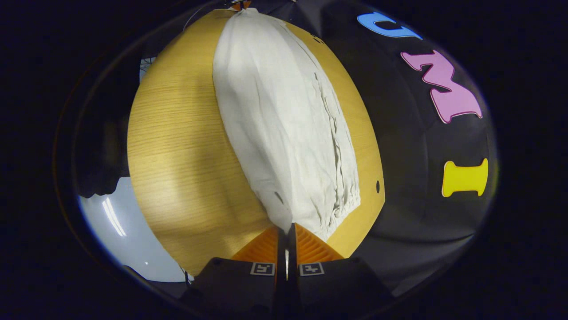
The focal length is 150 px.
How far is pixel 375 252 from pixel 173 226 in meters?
0.920

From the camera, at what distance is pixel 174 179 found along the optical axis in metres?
0.100

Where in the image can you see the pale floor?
(106, 217)

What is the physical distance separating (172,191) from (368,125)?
0.617 m

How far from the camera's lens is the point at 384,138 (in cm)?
52.7

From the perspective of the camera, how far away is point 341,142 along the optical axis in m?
0.281

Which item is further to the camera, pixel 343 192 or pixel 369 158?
pixel 369 158

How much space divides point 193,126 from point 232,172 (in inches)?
2.70

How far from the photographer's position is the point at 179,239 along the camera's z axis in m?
0.090

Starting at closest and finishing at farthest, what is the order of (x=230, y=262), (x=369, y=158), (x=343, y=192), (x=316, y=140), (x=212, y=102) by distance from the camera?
(x=230, y=262) → (x=212, y=102) → (x=316, y=140) → (x=343, y=192) → (x=369, y=158)

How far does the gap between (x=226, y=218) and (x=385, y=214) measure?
84.1 cm

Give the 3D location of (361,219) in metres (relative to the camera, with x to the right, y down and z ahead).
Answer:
(0.221, 0.181, 0.337)

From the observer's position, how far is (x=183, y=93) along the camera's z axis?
0.106m

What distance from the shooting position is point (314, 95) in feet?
0.792

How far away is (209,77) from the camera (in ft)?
0.412

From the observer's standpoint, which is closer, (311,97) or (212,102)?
(212,102)

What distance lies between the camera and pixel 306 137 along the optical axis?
0.676ft

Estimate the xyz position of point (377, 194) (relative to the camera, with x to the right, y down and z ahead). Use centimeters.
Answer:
(36.1, 13.8, 45.9)
